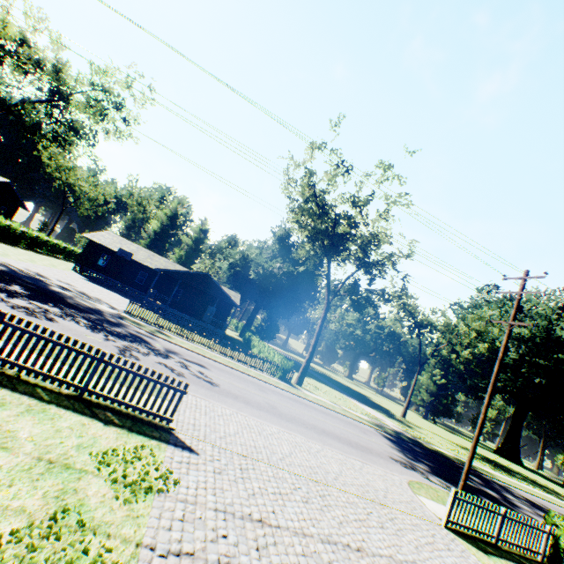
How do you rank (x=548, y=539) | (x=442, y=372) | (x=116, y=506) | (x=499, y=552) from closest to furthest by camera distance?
(x=116, y=506), (x=499, y=552), (x=548, y=539), (x=442, y=372)

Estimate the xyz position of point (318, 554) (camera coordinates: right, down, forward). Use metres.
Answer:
(0.74, 5.49, 5.67)

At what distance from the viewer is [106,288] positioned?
3278cm

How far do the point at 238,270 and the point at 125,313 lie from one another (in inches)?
1184

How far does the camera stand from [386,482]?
37.6 feet

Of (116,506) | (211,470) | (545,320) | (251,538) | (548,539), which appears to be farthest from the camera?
(545,320)

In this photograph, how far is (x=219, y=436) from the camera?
8750 mm

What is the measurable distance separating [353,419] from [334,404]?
252cm

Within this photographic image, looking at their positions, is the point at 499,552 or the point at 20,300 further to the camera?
the point at 20,300

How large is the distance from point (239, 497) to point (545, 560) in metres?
13.7

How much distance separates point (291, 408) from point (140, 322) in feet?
41.4

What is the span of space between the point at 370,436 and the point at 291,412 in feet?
23.9

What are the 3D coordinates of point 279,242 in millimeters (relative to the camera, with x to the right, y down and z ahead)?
(-419, -7466, 53688)

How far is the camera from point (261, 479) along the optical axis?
24.4 feet

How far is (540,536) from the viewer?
11.1 metres

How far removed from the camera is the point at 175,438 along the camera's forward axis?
7.52 m

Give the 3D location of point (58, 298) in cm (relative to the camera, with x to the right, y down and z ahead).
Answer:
(-1347, 98, 1700)

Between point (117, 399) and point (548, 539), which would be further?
point (548, 539)

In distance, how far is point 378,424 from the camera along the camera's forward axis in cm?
2547

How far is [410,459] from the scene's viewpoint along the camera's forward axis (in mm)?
17844

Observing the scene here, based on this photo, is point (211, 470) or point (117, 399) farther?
point (117, 399)

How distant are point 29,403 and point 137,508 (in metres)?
3.60

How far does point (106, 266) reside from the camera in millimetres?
36312
